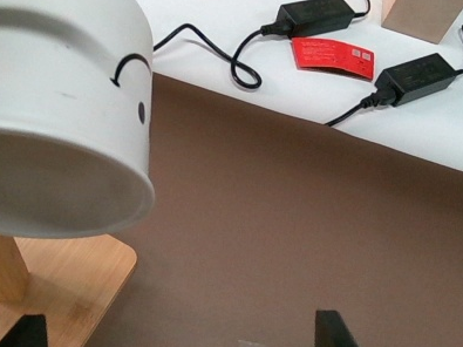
[request] If you were moving the white mug at x=38, y=152 instead, would you move it right or left, as the camera sees it, to put it dead centre?
[reply] right
[request] Pulling the white mug at x=38, y=152 toward the side edge of the photo it's closest to: left or right?
[reply] left
